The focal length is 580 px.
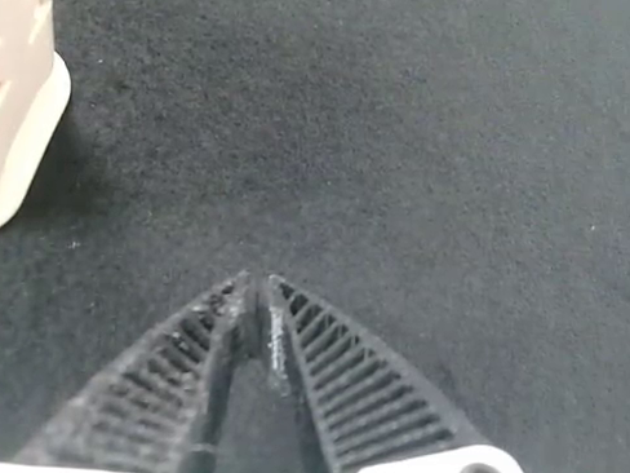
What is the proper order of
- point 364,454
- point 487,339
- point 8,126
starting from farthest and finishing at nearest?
point 487,339 → point 8,126 → point 364,454

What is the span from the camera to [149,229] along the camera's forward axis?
184 millimetres

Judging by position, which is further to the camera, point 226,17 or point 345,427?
point 226,17

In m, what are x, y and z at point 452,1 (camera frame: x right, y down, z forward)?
(0.063, -0.107, 0.263)

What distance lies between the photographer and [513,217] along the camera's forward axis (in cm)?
22.7

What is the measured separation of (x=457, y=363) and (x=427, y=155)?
0.263 ft

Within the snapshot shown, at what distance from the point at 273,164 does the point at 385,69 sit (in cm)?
6.9

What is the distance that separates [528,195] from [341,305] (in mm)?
96

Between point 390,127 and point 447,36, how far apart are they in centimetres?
6.0

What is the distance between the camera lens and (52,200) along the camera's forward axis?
179 mm

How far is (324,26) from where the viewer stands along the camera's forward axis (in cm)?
23.6

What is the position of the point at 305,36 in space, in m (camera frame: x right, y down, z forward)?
(-0.004, -0.080, 0.231)

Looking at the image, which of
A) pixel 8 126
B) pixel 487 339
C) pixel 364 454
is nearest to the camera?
pixel 364 454

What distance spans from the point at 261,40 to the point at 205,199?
7.2cm

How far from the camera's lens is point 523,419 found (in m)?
0.20

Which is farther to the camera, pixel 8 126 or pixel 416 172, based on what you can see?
pixel 416 172

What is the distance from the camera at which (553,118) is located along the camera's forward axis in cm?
25.4

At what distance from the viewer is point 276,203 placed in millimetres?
200

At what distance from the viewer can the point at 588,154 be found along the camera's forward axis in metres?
0.25

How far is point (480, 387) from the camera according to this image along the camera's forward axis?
0.20m

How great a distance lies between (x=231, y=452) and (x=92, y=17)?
15.4 cm

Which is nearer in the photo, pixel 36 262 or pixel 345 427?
pixel 345 427

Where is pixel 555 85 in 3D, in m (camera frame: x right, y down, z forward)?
(0.110, -0.069, 0.262)
